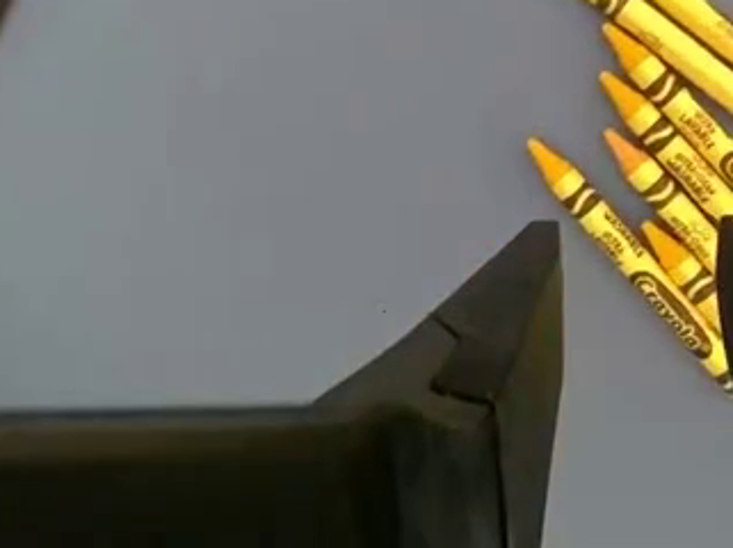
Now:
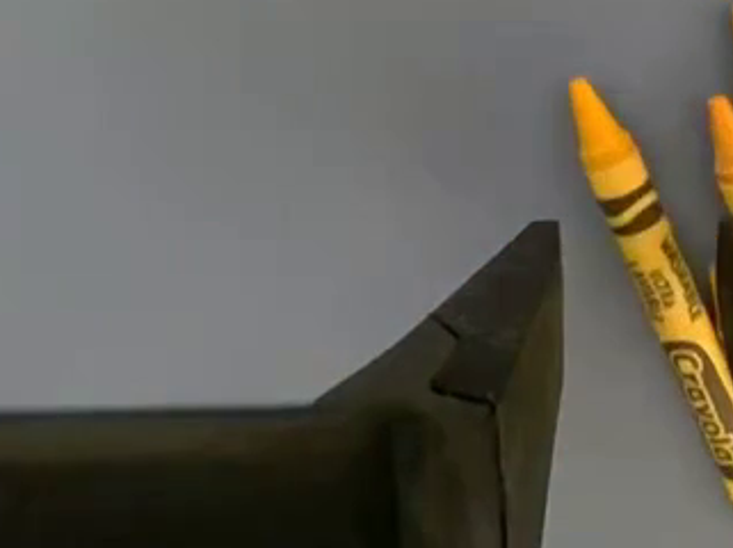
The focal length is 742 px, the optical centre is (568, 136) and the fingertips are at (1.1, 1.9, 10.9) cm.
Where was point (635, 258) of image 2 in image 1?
[592, 229]
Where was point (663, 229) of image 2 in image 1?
[602, 207]
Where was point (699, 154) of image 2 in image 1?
[609, 162]
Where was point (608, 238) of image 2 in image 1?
[575, 222]
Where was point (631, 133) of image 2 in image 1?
[567, 159]
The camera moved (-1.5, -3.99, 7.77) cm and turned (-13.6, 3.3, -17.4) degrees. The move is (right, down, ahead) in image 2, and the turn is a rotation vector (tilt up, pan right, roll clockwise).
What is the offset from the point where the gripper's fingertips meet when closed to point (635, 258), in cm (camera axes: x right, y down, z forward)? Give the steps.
Same point in image 1: (592, 229)
Lens distortion: small
With the camera's turn undone = (592, 229) rotated by (13.6, -3.3, 17.4) degrees = (547, 51)
Disparity in y = 51 − 258 = -207 px
Pixels from centre = 51 − 136 = -85 px
Depth = (focal length × move down − pixels from centre × move ahead) ÷ disparity = (742 × (-3.99) − (-85) × 7.77) ÷ (-207) = (-2960.58 − (-660.45)) ÷ (-207) = -2300.13 ÷ (-207) = 11.1 cm
Right of the camera = (x − centre x) × depth ÷ focal length = (635 − 568) × 11.1 ÷ 742 = 1.0 cm
Down from the camera = (y − centre y) × depth ÷ focal length = (258 − 136) × 11.1 ÷ 742 = 1.8 cm
Offset = (right, down, depth) − fingertips = (1.0, 1.8, 11.1) − (1.1, 1.9, 10.9) = (-0.1, -0.1, 0.2) cm
Would closing now pinch that exact spot? yes
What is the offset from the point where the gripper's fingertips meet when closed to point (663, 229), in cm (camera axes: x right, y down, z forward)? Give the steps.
Same point in image 1: (602, 207)
Lens distortion: small
With the camera's turn undone = (602, 207) rotated by (13.6, -3.3, 17.4) degrees = (564, 33)
Disparity in y = 33 − 229 = -196 px
Pixels from centre = 33 − 136 = -103 px
Depth = (focal length × move down − pixels from centre × move ahead) ÷ disparity = (742 × (-3.99) − (-103) × 7.77) ÷ (-196) = (-2960.58 − (-800.31)) ÷ (-196) = -2160.27 ÷ (-196) = 11.0 cm
Right of the camera = (x − centre x) × depth ÷ focal length = (663 − 568) × 11.0 ÷ 742 = 1.4 cm
Down from the camera = (y − centre y) × depth ÷ focal length = (229 − 136) × 11.0 ÷ 742 = 1.4 cm
Offset = (right, down, depth) − fingertips = (1.4, 1.4, 11.0) − (1.1, 1.9, 10.9) = (0.3, -0.5, 0.1) cm
Would closing now pinch that exact spot? yes
